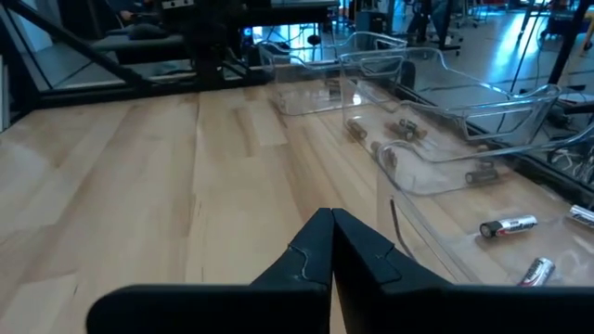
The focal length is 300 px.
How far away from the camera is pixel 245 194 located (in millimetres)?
345

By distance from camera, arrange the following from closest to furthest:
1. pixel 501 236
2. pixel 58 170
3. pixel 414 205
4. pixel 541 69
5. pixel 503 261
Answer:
pixel 503 261, pixel 501 236, pixel 414 205, pixel 58 170, pixel 541 69

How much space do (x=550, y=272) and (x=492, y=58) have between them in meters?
4.443

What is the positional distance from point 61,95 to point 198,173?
48.8cm

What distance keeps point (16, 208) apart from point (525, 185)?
0.580 meters

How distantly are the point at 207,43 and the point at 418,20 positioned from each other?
4.589 meters

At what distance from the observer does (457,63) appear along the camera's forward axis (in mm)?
3684

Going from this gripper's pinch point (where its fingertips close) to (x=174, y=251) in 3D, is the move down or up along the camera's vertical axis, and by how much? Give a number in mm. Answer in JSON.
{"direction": "down", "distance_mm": 58}

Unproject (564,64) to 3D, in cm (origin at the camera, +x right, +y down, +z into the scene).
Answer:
(235.8, -92.5, 265.3)

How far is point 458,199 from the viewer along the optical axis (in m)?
0.324

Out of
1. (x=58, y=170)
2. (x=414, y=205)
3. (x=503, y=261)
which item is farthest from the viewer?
(x=58, y=170)

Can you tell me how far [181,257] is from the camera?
269mm

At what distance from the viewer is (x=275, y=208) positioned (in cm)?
32.2

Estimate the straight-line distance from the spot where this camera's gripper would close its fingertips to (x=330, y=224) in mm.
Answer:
21

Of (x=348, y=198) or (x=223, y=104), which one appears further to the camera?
(x=223, y=104)

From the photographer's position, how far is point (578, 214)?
0.283 metres

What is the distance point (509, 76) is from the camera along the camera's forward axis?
321.9 centimetres

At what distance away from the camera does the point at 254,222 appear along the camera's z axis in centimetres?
30.5

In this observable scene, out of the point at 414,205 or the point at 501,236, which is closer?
the point at 501,236

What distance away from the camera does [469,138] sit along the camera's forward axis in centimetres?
42.9

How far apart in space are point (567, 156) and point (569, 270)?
0.534 feet

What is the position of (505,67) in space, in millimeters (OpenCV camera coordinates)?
(2406, -1184, 3487)

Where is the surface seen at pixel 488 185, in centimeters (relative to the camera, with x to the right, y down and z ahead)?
(21.9, 1.9, 34.6)

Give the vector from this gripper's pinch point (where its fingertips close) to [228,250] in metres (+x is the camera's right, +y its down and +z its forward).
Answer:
(-0.075, 0.056, 0.165)

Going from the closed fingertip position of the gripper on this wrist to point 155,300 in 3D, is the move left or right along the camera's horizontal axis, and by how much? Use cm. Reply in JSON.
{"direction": "left", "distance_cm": 2.7}

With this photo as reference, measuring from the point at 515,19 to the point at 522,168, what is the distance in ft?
19.470

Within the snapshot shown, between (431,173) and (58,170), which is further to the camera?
(58,170)
